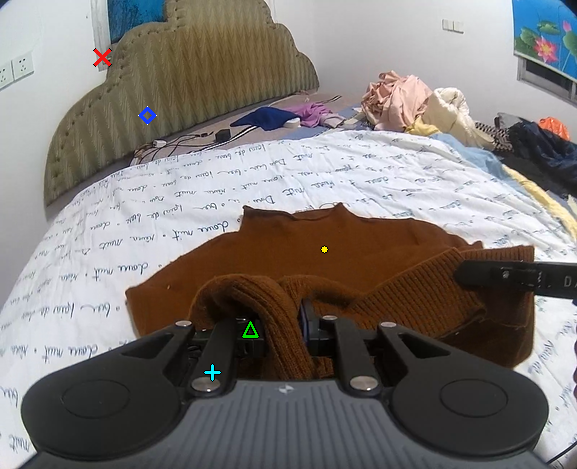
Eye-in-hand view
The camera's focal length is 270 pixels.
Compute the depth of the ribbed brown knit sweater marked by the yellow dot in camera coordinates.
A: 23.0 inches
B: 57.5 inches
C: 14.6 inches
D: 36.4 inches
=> C
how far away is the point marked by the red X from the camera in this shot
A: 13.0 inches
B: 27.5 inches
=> B
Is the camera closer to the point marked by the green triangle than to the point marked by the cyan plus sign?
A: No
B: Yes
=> A
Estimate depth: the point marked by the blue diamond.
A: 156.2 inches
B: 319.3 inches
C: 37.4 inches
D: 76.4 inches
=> C
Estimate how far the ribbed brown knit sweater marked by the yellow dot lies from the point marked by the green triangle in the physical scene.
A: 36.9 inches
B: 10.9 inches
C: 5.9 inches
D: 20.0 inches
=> B
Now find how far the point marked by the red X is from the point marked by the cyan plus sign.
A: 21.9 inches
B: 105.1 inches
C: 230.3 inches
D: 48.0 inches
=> D
